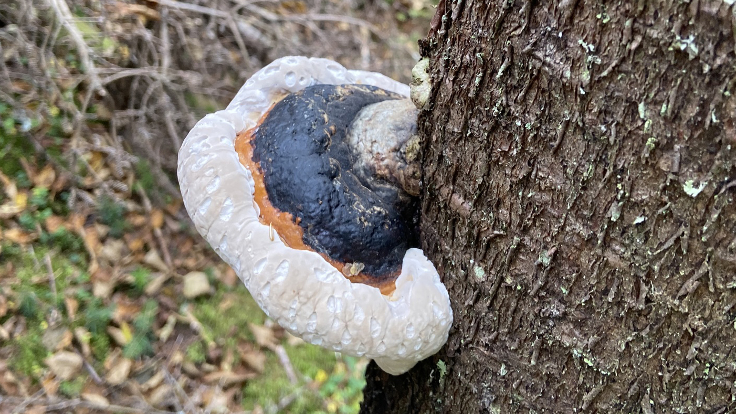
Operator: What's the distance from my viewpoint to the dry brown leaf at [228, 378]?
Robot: 57.3 centimeters
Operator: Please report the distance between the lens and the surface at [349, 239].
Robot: 23.0 centimeters
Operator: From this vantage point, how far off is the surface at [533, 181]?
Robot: 20.2 centimeters
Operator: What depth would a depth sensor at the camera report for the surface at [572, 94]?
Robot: 18.2 centimeters
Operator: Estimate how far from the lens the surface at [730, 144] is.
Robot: 16.0 centimeters
